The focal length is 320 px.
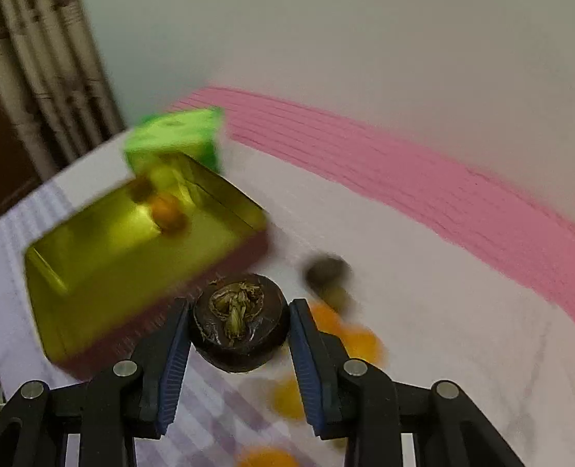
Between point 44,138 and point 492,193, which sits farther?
point 44,138

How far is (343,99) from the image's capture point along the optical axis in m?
0.466

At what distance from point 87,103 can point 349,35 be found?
1062 mm

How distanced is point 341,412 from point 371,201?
1.021 ft

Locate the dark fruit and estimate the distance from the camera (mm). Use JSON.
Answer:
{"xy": [241, 326], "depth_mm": 104}

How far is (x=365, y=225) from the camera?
33.5 centimetres

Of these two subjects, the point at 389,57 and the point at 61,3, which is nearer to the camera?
the point at 389,57

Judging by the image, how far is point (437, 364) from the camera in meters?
0.227

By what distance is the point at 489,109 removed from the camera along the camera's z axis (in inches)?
12.60

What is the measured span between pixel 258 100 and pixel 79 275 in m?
0.436

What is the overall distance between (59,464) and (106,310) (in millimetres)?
266

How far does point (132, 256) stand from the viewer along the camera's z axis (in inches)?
12.74

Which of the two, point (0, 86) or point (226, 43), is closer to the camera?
point (226, 43)

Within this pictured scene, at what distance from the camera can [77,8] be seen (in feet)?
2.425

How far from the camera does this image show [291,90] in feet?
1.710

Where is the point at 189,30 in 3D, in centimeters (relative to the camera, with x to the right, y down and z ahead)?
(-19.6, -44.1, 56.5)

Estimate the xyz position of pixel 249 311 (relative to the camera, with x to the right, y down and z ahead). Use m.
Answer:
(-0.013, 0.027, 0.109)

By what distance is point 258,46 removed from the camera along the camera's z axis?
19.48 inches
